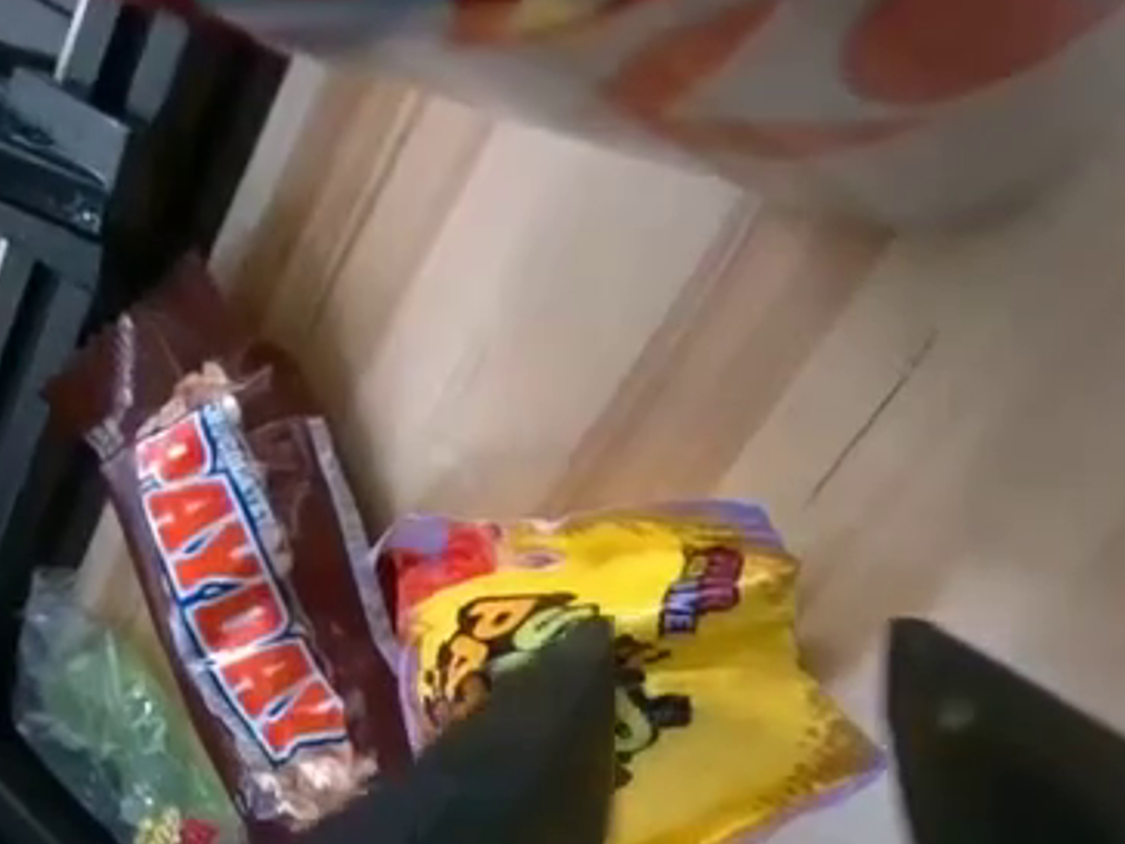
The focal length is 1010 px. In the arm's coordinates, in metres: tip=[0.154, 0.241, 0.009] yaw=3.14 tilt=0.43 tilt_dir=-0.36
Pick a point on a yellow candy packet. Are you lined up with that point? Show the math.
Yellow candy packet: pixel (662, 656)
Going straight down, the gripper lands at: (763, 668)
Gap right in the picture ≈ -0.009 m
Gap up in the picture ≈ 0.003 m
Picture right, in the arm's axes = (cos(yaw), sin(yaw)) = (cos(3.14), sin(3.14)) = (-1.000, 0.002)
Picture up, in the arm's axes = (-sin(yaw), cos(yaw)) = (-0.002, -1.000)
Move = gap right * picture right + gap up * picture up = -0.009 * (-1.000, 0.002) + 0.003 * (-0.002, -1.000) = (0.009, -0.003) m
Target = tip + move = (0.154, 0.241) + (0.009, -0.003) = (0.163, 0.238) m
Distance to move = sqrt(0.009^2 + (-0.003)^2) = 0.009 m
Lined up (within 0.02 m)? 0.009 < 0.02, so yes
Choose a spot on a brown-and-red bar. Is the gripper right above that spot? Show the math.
Brown-and-red bar: pixel (233, 598)
Going straight down, the gripper lands at: (763, 668)
Gap right in the picture ≈ -0.090 m
Gap up in the picture ≈ -0.006 m (measured in the arm's xy plane; from this camera angle, the point appears above the landing spot)
Picture right, in the arm's axes = (cos(yaw), sin(yaw)) = (cos(3.14), sin(3.14)) = (-1.000, 0.002)
Picture up, in the arm's axes = (-sin(yaw), cos(yaw)) = (-0.002, -1.000)
Move = gap right * picture right + gap up * picture up = -0.090 * (-1.000, 0.002) + (-0.006) * (-0.002, -1.000) = (0.090, 0.006) m
Target = tip + move = (0.154, 0.241) + (0.090, 0.006) = (0.244, 0.247) m
Distance to move = sqrt(0.090^2 + 0.006^2) = 0.090 m
Lined up (within 0.02 m)? 0.090 >= 0.02, so no
